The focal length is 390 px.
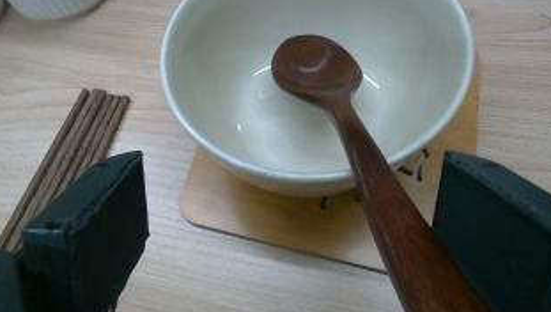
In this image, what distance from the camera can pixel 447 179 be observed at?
3.48 inches

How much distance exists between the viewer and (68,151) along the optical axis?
215 millimetres

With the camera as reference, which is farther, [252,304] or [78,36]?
[78,36]

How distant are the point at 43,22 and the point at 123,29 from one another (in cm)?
6.6

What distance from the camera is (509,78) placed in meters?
0.215

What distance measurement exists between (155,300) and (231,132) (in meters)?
0.088

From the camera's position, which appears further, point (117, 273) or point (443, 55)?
point (443, 55)

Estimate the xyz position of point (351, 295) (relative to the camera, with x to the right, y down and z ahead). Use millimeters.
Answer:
(34, 62, 175)

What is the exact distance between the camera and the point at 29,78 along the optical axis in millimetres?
246

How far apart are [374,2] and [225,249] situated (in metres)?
0.139

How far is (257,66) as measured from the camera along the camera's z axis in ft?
0.689

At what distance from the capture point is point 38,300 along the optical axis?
0.210 ft

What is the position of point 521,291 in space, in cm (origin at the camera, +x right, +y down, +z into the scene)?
(4.4, 2.4, 7.1)

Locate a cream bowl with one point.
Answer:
(248,128)

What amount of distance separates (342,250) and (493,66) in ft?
0.449

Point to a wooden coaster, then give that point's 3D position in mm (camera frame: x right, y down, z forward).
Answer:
[236, 204], at (-20, 24, 194)

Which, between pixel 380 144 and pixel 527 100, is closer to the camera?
pixel 380 144

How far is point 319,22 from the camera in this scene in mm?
203

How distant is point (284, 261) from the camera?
7.22 inches

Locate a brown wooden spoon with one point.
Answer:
(342, 101)
